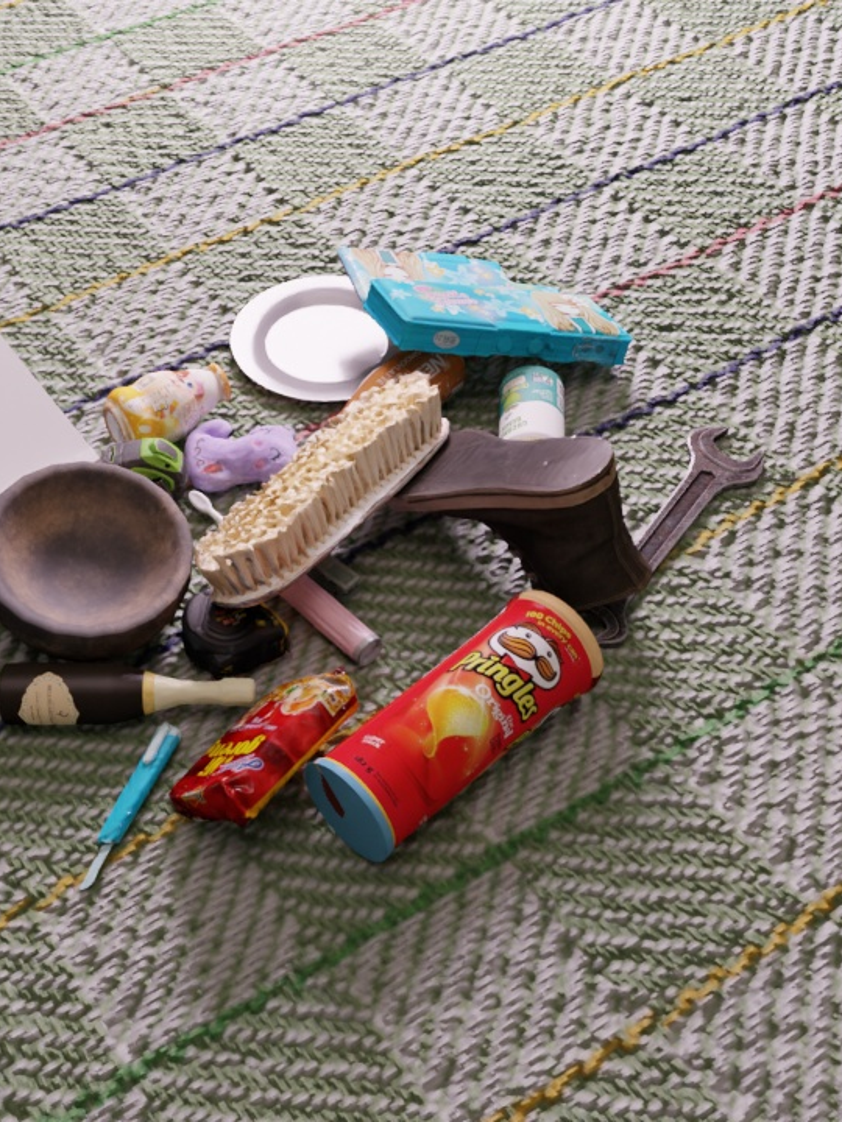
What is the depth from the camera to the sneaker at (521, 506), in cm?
112.3
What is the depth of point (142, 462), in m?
1.161
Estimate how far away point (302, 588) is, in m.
1.118
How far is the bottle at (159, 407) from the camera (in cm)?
123.5
